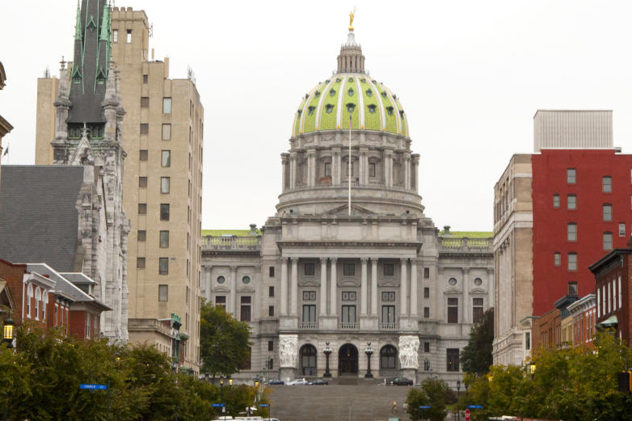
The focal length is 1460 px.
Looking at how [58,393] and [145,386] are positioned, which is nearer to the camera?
[58,393]

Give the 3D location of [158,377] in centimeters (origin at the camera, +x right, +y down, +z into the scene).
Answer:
(-797, 848, 7411)

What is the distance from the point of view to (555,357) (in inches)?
2566

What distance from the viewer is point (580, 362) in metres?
58.7

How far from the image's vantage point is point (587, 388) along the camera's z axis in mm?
56152

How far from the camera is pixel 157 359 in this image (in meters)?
75.2

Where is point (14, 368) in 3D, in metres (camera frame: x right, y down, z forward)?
(-8.78, 4.62, 42.42)

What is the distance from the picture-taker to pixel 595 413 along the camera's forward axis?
56.6m

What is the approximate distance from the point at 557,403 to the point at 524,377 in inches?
581

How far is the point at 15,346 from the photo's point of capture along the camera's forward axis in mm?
53456

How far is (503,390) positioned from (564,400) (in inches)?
805

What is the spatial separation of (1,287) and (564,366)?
80.2 feet

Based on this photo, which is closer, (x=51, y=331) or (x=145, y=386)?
(x=51, y=331)

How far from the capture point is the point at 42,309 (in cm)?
7809

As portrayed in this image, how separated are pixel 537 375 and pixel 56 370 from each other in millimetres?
24664

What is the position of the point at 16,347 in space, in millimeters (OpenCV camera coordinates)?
(-10943, 4999, 53178)

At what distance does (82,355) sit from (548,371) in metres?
22.6

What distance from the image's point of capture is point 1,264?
70.6 m

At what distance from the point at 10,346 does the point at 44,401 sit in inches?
277

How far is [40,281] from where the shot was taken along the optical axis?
76.1m
